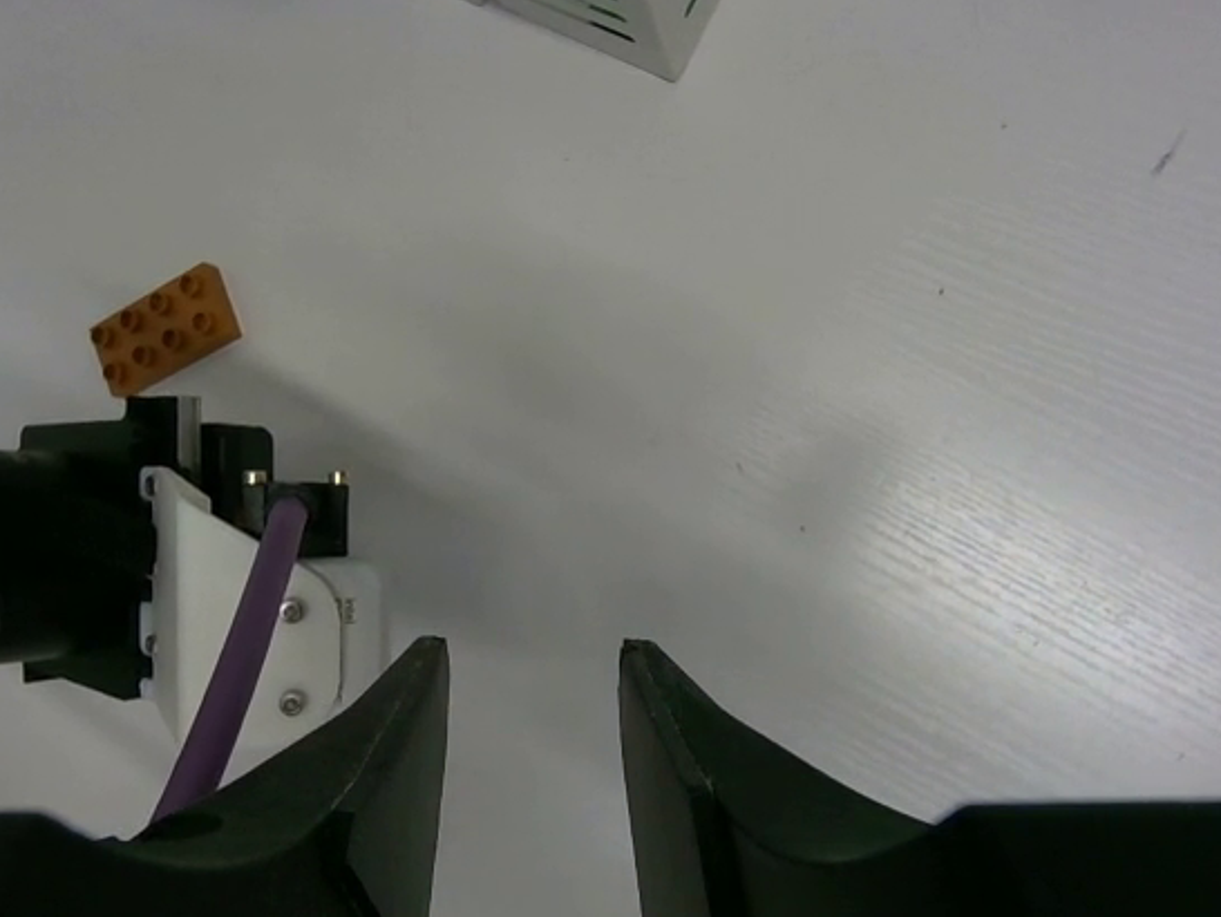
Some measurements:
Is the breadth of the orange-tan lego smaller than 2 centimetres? no
